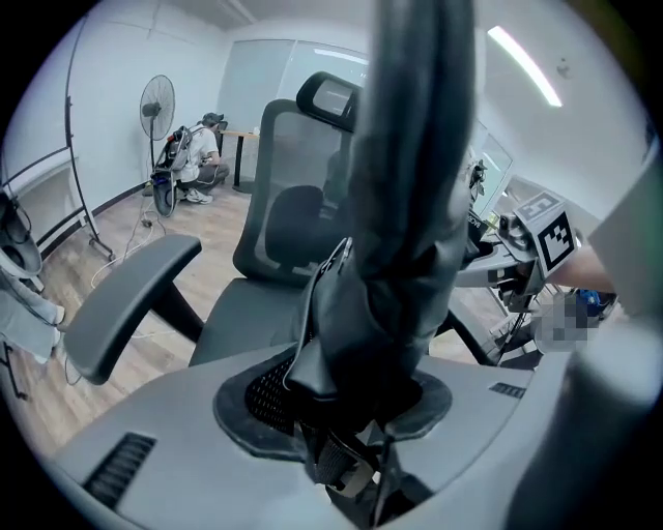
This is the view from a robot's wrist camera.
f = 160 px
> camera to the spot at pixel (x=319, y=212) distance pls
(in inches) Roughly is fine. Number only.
17
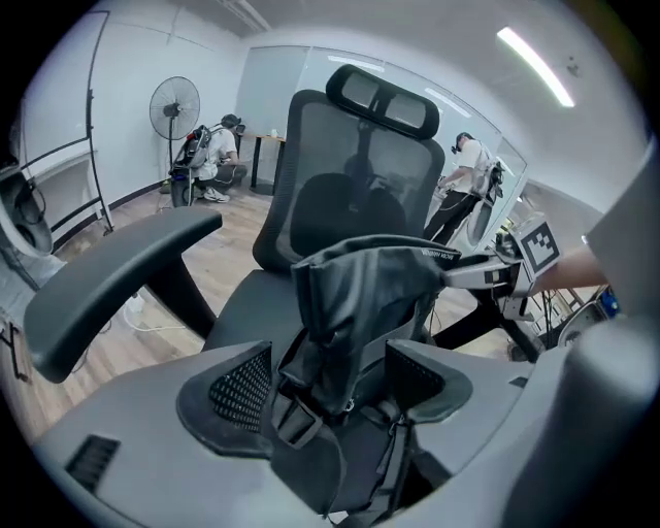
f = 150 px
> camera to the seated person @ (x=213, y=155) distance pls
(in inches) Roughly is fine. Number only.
44
